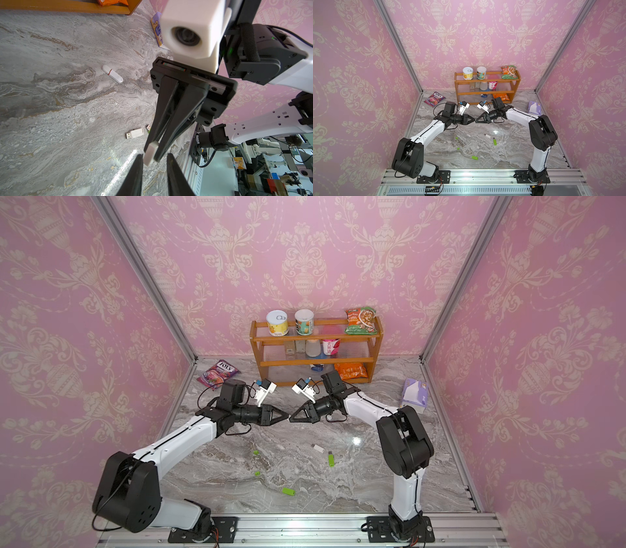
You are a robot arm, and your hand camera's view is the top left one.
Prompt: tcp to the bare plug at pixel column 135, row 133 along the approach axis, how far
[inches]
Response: 5.9 inches

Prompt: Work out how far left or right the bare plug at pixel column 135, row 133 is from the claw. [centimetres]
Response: 5.0 centimetres to the left

